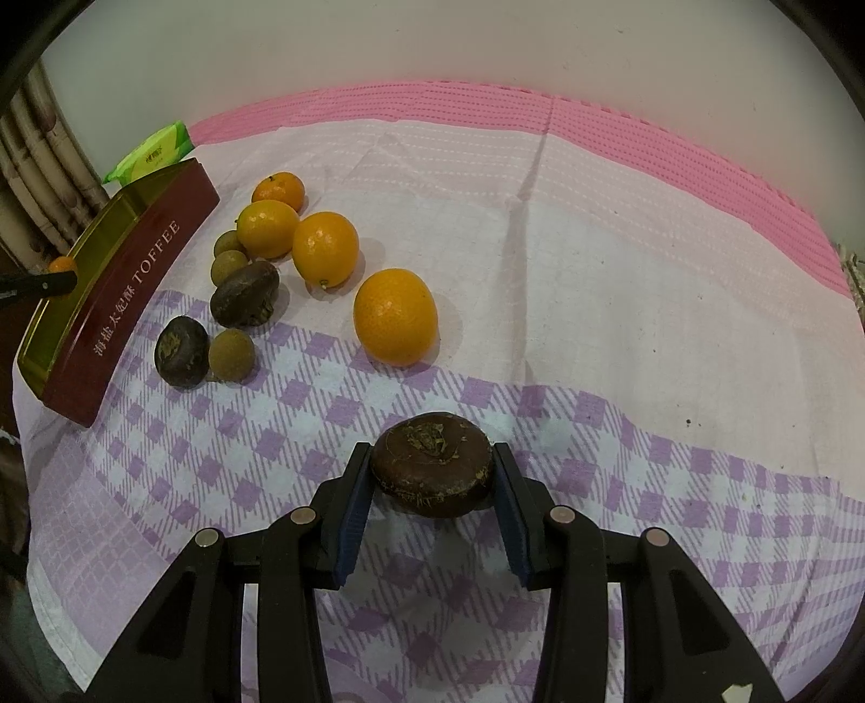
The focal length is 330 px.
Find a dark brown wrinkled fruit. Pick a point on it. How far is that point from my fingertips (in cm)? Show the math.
Where the fingertips would meet: at (432, 459), depth ≈ 12.9 cm
Dark brown wrinkled fruit: at (433, 459), depth ≈ 9.9 cm
Forward = object depth - fingertip depth = 9.9 - 12.9 = -3.0 cm
Right of the fingertips ≈ 0.0 cm
Down from the fingertips ≈ -0.8 cm
Distance = √(forward² + right² + down²) = √((-3.0)² + 0.0² + (-0.8)²) = 3.1 cm
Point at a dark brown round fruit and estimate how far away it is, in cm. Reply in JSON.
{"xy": [181, 345], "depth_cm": 13.5}
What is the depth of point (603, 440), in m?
0.114
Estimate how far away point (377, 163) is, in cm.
22.4
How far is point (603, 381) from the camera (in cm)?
13.4
